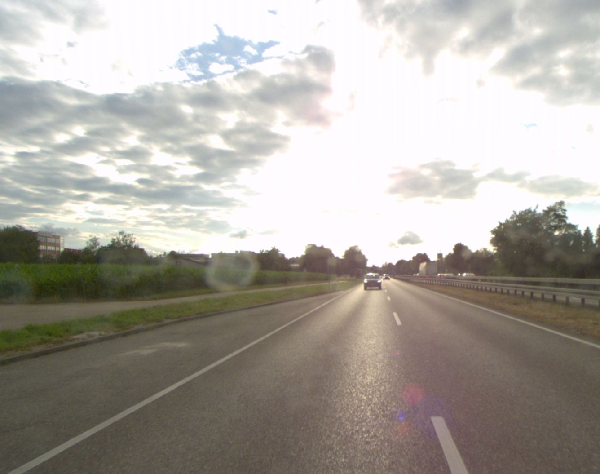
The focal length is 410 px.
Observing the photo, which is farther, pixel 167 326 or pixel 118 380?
pixel 167 326

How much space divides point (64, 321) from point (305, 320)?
7.55 metres

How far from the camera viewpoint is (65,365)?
28.7ft

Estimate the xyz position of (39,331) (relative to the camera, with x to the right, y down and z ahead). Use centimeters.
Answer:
(-616, 239, 1145)

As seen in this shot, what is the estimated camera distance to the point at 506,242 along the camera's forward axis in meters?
55.3

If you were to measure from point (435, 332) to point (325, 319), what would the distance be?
216 inches

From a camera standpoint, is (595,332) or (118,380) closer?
(118,380)

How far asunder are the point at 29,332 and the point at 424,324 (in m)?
10.2

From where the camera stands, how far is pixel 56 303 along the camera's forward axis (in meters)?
21.0

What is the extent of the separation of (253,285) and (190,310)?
2362cm

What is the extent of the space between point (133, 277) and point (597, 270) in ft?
161

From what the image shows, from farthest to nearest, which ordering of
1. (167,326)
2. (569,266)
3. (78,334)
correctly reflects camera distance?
(569,266), (167,326), (78,334)

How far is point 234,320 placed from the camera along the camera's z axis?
1574 centimetres

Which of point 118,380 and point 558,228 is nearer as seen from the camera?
point 118,380

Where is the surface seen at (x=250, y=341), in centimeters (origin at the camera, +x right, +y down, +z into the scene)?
(-116, 274, 1094)

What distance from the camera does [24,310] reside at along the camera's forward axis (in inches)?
719

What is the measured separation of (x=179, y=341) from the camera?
11422 millimetres

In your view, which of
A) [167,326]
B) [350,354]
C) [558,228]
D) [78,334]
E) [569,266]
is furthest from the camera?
[558,228]

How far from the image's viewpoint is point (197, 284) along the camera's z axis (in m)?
31.4

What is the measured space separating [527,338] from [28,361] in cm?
1025

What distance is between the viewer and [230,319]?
53.1ft

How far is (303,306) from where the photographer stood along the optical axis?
21.6 meters

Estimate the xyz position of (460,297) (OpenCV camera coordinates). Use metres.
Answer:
(9.61, 3.54, 22.69)
